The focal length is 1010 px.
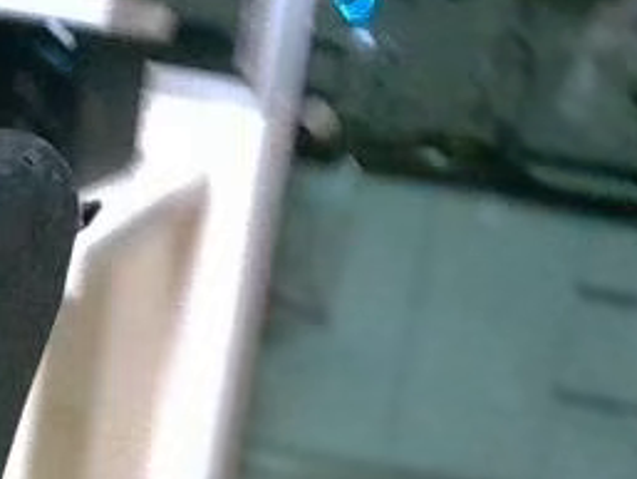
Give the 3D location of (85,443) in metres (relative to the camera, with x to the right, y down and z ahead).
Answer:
(-0.204, 0.173, 0.897)

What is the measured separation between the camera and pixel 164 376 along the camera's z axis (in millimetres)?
1176

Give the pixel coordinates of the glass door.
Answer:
(437,373)

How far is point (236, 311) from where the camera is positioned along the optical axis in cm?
116.9

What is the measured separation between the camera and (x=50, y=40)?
77.7 centimetres

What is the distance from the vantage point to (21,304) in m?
0.088

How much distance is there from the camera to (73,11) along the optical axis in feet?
2.551

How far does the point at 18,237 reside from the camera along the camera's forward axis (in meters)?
0.086

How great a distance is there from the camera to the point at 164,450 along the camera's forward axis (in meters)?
1.193

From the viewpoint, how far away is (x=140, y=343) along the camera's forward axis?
1031 millimetres

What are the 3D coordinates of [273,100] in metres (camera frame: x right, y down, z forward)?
(-0.052, -0.156, 1.113)
